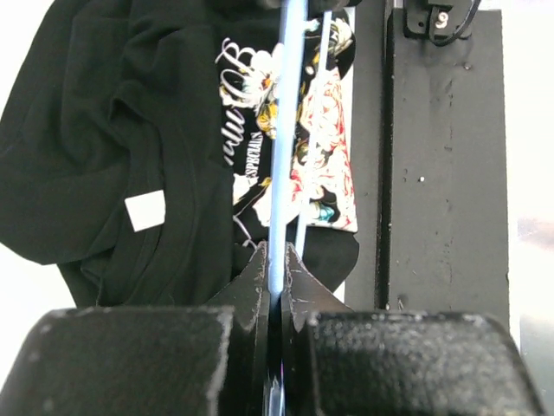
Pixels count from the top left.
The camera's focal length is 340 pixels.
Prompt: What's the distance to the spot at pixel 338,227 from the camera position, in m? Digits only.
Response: 0.297

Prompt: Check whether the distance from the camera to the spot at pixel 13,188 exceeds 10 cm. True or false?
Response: True

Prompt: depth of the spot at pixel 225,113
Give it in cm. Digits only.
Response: 31.1

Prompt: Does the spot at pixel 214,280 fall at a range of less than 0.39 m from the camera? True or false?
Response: True

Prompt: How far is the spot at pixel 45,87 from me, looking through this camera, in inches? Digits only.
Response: 12.6

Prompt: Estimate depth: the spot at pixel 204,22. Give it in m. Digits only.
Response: 0.295

